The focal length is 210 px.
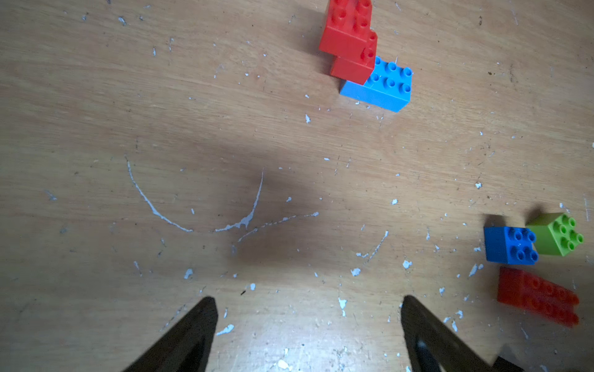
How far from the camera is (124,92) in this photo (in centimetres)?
15.9

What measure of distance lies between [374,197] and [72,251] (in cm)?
22.5

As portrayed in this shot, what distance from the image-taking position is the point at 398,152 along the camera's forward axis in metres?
0.20

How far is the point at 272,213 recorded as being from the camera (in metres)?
0.17

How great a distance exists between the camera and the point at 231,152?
0.17 m

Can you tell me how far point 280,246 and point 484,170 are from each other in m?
0.23

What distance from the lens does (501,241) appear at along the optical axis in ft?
0.64

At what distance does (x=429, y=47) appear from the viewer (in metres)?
0.24

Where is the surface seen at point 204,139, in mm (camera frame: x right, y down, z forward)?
(-79, -36, 166)

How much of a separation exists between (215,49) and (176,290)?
0.18m

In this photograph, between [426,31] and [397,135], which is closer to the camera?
[397,135]

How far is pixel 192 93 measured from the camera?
0.557 feet

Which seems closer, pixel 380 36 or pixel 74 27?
pixel 74 27

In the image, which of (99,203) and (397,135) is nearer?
(99,203)

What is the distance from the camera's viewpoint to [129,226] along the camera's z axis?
0.15 meters

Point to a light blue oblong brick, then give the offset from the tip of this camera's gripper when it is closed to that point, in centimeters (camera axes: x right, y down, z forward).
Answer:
(382, 87), offset (7.2, -13.6, 9.5)

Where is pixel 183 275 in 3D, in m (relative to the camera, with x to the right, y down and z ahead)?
(-0.085, 0.058, 0.148)

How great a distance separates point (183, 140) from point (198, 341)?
0.13 m
